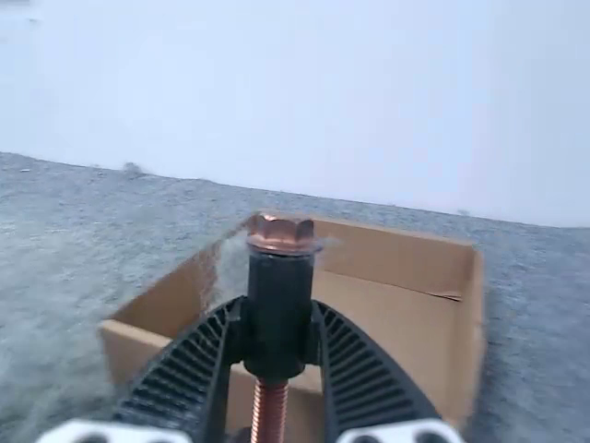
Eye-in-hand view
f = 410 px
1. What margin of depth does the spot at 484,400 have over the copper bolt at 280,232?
92mm.
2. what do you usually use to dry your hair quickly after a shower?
a hair dryer
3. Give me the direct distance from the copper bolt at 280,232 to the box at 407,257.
192mm.
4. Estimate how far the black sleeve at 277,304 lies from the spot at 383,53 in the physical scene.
333mm.
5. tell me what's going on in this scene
a gripper with two black ribbed fingers is holding a copper-colored bolt with a black sleeve on it. behind it there's an open cardboard box sitting on a grey fuzzy surface, with a plain white wall at the back.
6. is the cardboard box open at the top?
yes, it's open
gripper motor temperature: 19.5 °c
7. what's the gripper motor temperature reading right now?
19.5 °c
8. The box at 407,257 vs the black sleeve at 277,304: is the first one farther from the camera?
Yes.
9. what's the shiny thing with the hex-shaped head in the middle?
it's a copper-colored bolt with a black sleeve around it.
